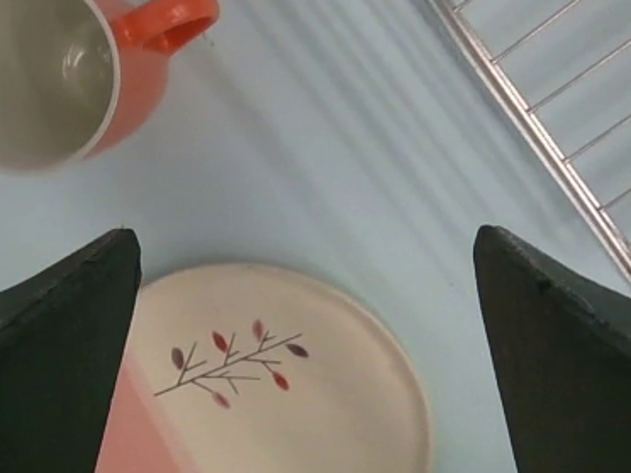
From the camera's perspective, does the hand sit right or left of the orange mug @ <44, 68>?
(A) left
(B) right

(B) right

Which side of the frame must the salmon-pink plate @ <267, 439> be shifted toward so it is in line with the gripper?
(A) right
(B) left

(A) right

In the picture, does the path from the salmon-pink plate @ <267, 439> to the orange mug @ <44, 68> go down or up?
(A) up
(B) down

(A) up

